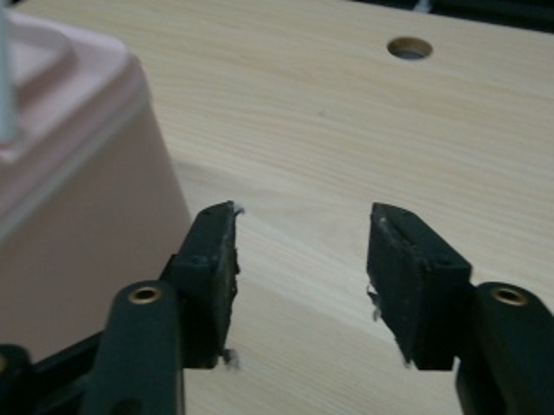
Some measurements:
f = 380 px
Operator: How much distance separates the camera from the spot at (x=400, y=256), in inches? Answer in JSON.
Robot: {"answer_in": 3.3}
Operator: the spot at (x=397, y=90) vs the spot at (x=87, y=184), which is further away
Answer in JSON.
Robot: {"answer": "spot at (x=397, y=90)"}
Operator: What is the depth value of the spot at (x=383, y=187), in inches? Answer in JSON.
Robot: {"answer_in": 12.2}
